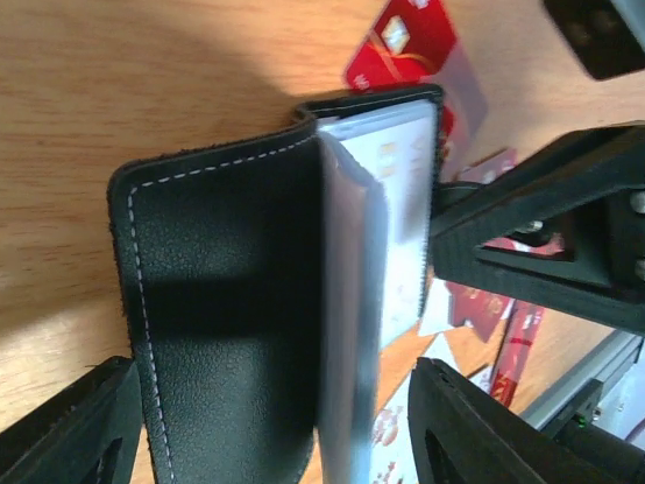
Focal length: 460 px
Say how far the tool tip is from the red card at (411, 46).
Approximately 12.7 cm
